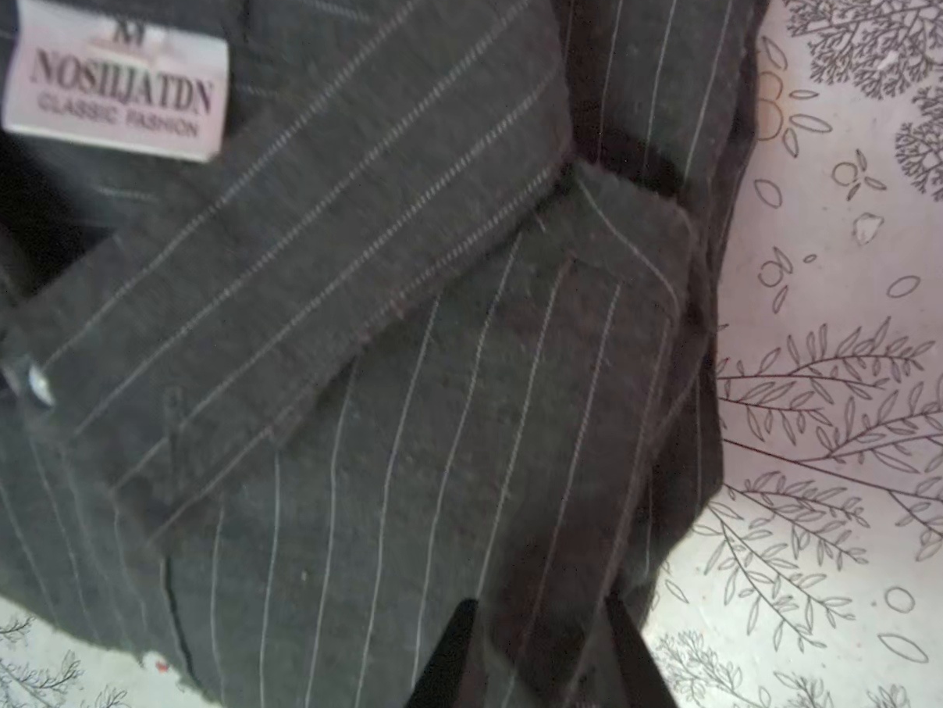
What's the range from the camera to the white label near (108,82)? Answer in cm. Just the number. 10.2
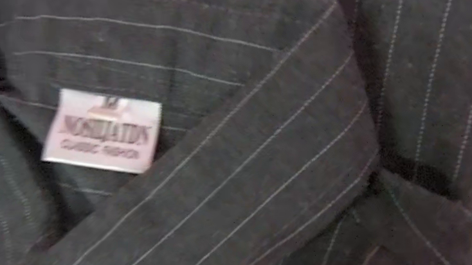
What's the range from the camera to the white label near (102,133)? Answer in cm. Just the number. 13.4
